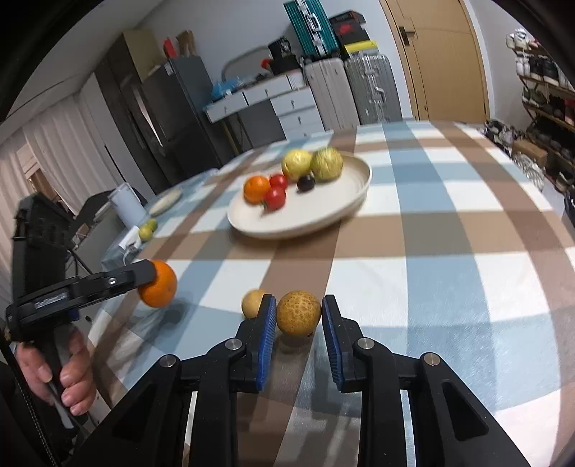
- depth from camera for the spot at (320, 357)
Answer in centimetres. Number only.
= 12.3
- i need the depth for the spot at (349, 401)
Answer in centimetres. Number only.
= 9.7
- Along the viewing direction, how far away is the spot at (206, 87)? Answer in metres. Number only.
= 1.582
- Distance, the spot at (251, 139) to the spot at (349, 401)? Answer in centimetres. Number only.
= 246.5
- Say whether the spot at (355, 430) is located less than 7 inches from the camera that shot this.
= Yes
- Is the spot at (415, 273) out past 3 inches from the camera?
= Yes
